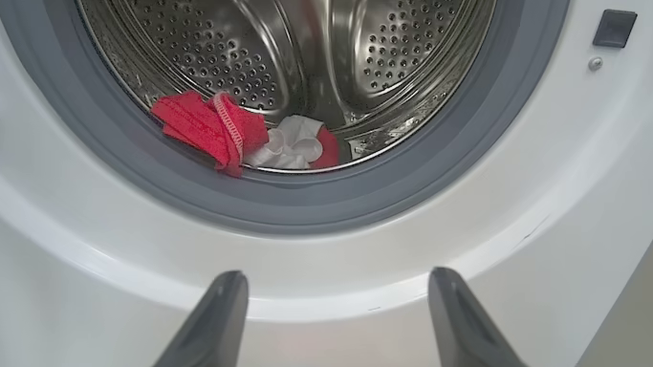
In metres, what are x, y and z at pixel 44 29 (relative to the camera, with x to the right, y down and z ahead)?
(-0.170, -0.092, 0.293)

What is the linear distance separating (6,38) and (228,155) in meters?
0.160

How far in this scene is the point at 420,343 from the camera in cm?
42.6

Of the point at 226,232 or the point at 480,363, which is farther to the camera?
the point at 226,232

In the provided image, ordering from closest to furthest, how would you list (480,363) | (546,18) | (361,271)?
(480,363) < (546,18) < (361,271)

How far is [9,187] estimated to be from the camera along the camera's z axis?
0.338 m

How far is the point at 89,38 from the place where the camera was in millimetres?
343

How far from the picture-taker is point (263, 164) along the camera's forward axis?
42.2 cm

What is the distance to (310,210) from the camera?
368mm

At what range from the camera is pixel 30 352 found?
406 mm

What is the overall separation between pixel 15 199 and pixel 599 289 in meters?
0.483

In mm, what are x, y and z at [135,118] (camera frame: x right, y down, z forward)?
(-148, -48, 369)

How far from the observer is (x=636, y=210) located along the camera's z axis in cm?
35.9

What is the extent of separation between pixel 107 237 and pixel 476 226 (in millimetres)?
296

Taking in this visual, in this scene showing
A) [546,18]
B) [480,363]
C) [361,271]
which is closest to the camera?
[480,363]

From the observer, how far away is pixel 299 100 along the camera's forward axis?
1.407 ft

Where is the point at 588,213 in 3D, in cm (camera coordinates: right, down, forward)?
(20.4, 2.4, 35.8)

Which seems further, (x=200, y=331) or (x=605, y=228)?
(x=605, y=228)

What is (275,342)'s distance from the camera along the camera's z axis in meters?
0.414

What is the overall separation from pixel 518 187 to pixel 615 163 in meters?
0.068

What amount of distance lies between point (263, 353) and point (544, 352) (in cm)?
28.0

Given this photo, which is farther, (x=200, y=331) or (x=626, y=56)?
(x=626, y=56)

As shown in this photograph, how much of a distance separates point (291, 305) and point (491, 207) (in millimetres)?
190
